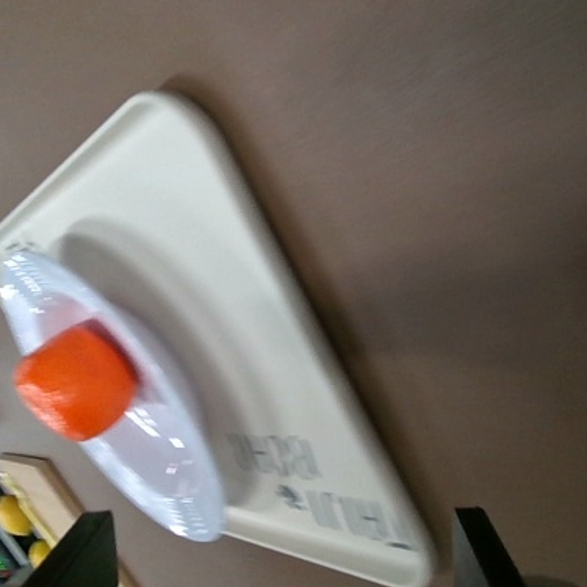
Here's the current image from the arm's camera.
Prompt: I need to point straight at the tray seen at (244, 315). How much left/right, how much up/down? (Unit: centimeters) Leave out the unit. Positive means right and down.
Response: (-2.7, -3.7)

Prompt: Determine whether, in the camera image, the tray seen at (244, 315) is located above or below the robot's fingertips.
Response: above

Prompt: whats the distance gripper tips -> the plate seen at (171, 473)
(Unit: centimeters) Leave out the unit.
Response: 27.8

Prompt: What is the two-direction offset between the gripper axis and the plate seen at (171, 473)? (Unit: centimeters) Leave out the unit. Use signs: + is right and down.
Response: (-9.4, 8.9)

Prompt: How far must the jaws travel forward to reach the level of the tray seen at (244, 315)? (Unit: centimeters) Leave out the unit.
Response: 13.4

